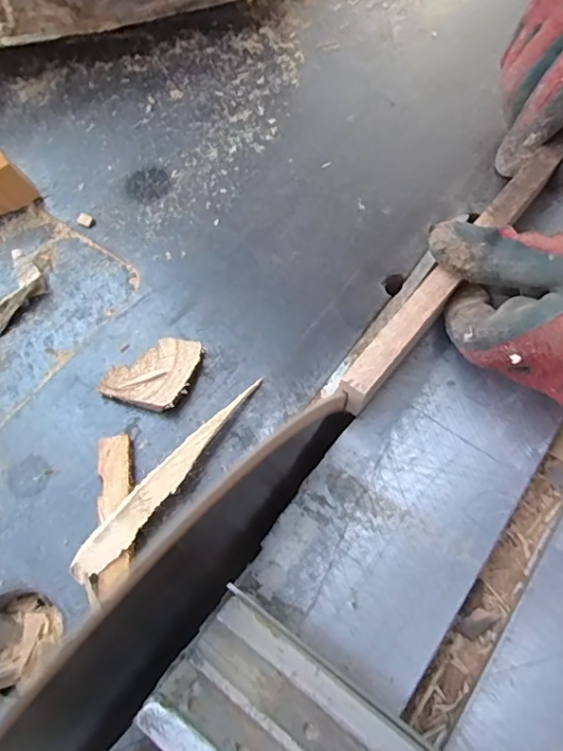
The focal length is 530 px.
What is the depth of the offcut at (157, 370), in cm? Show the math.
Opposite edges: (99, 391), (201, 344)
Real span ~ 6.2 cm
Span in the image = sqrt((201 - 99)**2 + (391 - 344)**2) = 112 px
Depth = focal length * real span / span in the image = 530 * 6.2 / 112 = 29.3 cm
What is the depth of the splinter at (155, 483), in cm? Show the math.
Opposite edges: (259, 379), (76, 580)
Real span ~ 13.3 cm
Span in the image = sqrt((259 - 76)**2 + (580 - 379)**2) = 272 px
Depth = focal length * real span / span in the image = 530 * 13.3 / 272 = 25.9 cm
